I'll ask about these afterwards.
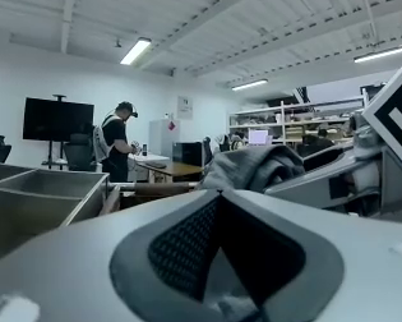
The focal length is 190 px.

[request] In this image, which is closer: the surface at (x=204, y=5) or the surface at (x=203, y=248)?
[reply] surface at (x=203, y=248)
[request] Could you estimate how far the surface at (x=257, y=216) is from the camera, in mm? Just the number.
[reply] 88
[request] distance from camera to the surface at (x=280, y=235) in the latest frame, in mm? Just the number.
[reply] 75
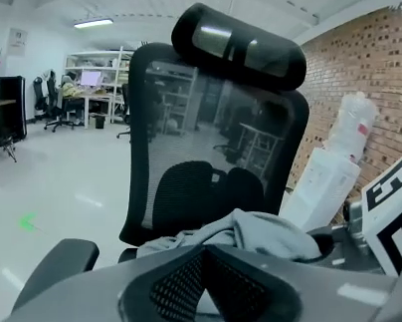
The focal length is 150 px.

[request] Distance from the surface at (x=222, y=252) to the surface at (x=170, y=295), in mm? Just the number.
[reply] 40
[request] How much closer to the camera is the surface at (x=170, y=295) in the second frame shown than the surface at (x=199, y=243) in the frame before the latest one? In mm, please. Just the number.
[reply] 40
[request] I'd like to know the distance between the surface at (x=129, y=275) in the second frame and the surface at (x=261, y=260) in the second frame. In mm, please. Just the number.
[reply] 70
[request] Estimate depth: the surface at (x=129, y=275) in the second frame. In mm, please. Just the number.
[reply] 56
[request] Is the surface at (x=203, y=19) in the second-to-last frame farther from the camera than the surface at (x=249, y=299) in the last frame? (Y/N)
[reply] Y.
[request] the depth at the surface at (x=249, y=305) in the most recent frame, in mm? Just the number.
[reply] 59
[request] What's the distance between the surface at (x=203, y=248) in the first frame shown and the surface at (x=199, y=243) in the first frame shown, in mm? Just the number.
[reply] 7
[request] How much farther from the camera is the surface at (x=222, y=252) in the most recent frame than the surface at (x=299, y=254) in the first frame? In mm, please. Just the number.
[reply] 20
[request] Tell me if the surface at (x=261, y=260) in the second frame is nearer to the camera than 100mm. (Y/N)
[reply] Y.
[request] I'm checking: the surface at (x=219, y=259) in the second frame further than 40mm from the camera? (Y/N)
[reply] Y.
